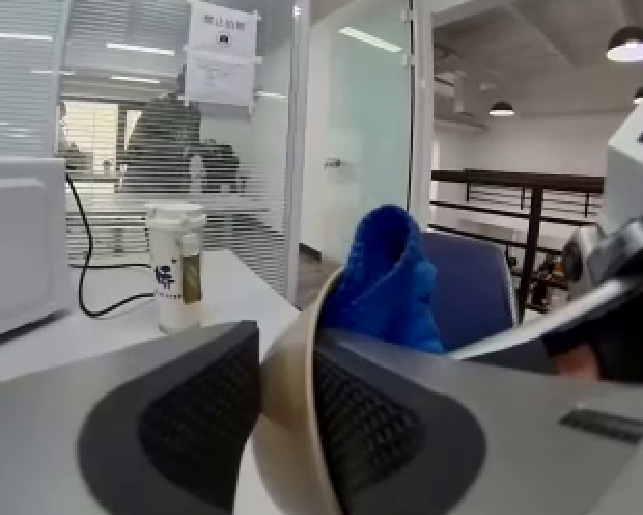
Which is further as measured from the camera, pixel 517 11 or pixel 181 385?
pixel 517 11

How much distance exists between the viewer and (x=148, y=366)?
0.238 ft

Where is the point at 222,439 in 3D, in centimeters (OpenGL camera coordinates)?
(-2.8, -5.7, -9.2)

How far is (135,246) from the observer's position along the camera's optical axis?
1.150 metres

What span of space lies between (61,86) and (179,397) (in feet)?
4.287

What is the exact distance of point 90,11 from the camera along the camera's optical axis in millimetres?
722

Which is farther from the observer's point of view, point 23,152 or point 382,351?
point 23,152

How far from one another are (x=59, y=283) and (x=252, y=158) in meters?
1.072

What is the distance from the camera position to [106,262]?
0.633 metres

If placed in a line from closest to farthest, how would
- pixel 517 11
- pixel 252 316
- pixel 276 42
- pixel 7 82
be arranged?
pixel 252 316, pixel 7 82, pixel 276 42, pixel 517 11

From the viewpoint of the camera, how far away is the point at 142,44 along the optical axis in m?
0.887

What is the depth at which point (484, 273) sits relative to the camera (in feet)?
2.637

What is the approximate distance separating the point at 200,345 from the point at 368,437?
0.052m

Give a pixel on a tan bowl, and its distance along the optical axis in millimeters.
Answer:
(285, 457), 105 millimeters

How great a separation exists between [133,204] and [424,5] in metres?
2.242

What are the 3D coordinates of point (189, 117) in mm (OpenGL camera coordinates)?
(-533, 557, -1104)

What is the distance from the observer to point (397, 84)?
187.7cm

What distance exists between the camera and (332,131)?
1.993 m
